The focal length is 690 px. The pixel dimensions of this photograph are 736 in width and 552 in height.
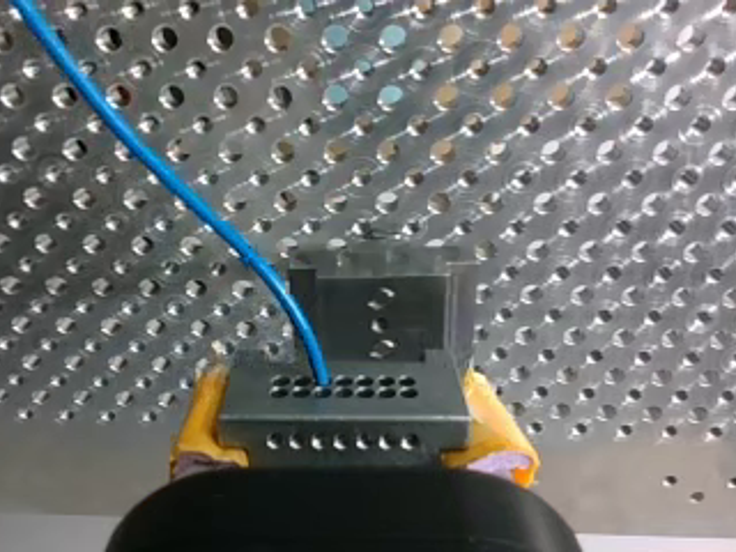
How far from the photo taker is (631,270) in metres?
0.28

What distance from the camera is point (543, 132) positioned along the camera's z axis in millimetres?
259

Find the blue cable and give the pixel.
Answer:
(166, 185)

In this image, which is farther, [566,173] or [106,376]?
[106,376]

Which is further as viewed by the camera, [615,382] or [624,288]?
[615,382]

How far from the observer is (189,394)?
12.53 inches

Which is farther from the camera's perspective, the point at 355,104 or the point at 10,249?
the point at 10,249

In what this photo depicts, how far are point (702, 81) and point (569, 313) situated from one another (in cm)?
10.0

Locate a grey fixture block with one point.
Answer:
(385,304)

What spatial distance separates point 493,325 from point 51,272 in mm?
189

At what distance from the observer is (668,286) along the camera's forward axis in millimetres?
288

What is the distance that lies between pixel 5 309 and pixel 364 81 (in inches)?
7.29

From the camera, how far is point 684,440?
32.5 cm

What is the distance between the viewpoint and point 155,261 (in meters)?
0.29

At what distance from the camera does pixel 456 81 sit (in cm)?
25.1

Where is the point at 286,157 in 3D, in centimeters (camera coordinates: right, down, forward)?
(-3.2, -4.6, 26.8)

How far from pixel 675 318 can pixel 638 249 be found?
0.117 ft

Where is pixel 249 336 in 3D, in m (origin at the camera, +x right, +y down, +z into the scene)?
(-0.052, 0.027, 0.303)

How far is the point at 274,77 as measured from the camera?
25.1 cm

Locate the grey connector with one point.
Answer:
[343,403]
